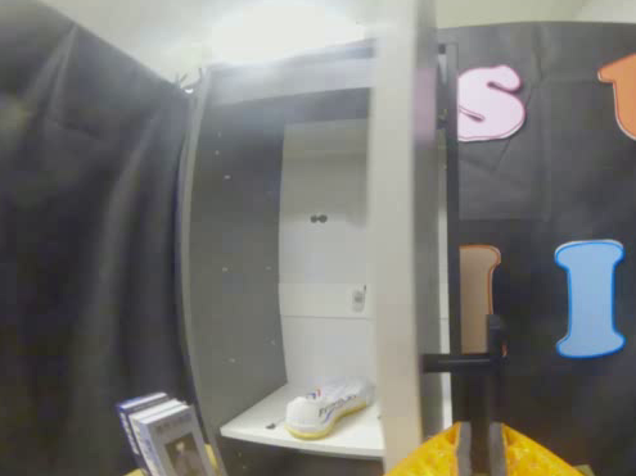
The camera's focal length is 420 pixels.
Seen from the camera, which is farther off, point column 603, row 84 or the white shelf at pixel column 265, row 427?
point column 603, row 84

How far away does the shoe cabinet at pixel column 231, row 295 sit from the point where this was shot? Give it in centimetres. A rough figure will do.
66

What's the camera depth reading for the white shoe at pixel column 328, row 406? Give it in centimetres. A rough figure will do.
54

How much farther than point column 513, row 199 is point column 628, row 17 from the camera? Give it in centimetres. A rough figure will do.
18

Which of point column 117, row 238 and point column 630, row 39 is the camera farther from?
point column 117, row 238

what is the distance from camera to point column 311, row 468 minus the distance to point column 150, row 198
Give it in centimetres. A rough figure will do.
-43

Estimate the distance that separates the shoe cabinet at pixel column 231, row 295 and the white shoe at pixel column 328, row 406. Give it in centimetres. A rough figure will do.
24

